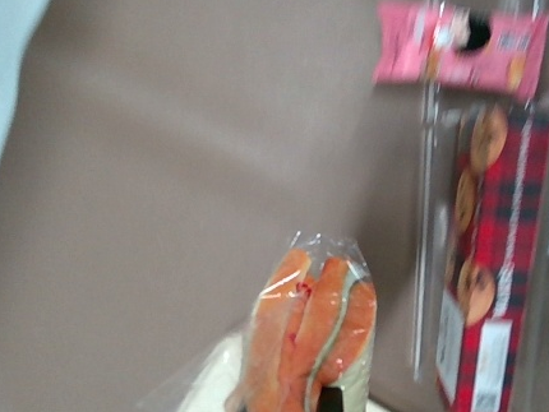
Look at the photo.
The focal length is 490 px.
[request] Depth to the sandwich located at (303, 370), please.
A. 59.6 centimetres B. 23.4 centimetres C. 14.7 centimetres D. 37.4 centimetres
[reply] C
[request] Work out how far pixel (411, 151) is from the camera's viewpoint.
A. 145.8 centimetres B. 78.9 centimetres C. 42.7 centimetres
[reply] C
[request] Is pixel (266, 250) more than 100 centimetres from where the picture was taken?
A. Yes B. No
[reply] B
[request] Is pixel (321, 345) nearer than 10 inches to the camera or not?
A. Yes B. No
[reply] A
